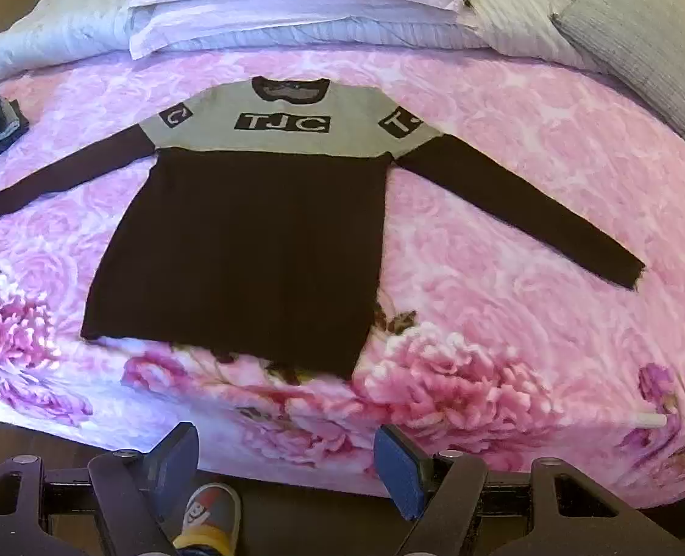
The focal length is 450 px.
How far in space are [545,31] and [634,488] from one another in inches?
35.65

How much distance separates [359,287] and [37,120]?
85.5cm

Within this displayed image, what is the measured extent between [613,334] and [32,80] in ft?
4.538

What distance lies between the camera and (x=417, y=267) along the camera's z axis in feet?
1.846

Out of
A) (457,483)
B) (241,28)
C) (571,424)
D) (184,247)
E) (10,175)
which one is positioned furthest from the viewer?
(241,28)

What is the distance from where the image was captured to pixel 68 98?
34.15 inches

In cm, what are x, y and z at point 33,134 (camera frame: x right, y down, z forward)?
(-66.0, -33.6, 79.6)

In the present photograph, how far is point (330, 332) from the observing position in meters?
0.505

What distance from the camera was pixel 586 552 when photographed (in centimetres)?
5.4

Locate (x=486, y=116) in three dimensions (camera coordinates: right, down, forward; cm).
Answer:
(27.0, -29.9, 77.5)

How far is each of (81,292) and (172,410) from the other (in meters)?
0.207

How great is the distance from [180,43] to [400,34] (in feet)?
1.609

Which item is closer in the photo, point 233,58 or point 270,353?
point 270,353

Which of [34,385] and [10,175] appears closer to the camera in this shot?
[34,385]

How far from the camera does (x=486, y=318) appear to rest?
1.701ft

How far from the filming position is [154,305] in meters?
0.520

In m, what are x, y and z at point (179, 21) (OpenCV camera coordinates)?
(-0.338, -0.584, 0.852)

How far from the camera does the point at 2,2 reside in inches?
57.42

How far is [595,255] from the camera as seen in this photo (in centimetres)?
57.5

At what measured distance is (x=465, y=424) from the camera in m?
0.460

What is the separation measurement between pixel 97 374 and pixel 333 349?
288 mm

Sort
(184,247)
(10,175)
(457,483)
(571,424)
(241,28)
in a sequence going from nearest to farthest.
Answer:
(457,483) < (571,424) < (184,247) < (10,175) < (241,28)
